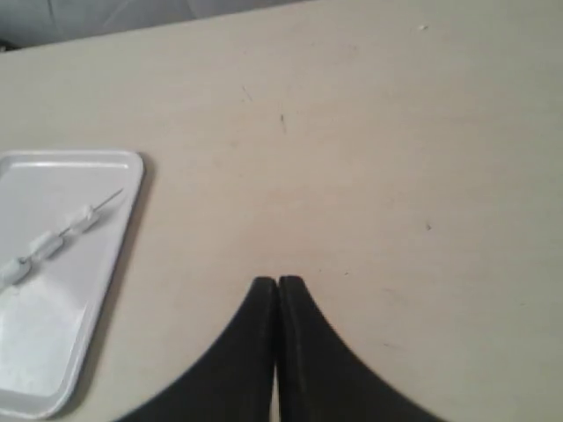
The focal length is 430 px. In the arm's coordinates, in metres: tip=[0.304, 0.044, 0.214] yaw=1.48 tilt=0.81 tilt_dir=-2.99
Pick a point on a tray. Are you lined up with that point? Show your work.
Tray: at (88, 308)
Spot straight below the gripper: (348, 359)
Offset right in the image ≈ -0.227 m
Offset up in the image ≈ 0.044 m
Image right, in the arm's axes = (cos(yaw), sin(yaw)) = (cos(1.48), sin(1.48)) = (0.091, 0.996)
Image up, in the arm's axes = (-sin(yaw), cos(yaw)) = (-0.996, 0.091)
Move = offset right × image right + offset up × image up = -0.227 × (0.091, 0.996) + 0.044 × (-0.996, 0.091) = (-0.064, -0.222) m
New position = tip + move = (0.304, 0.044) + (-0.064, -0.222) = (0.240, -0.178) m
Length of the move = √((-0.064)² + (-0.222)²) = 0.231 m
Lined up (within 0.02 m)? 0.231 ≥ 0.02, so no
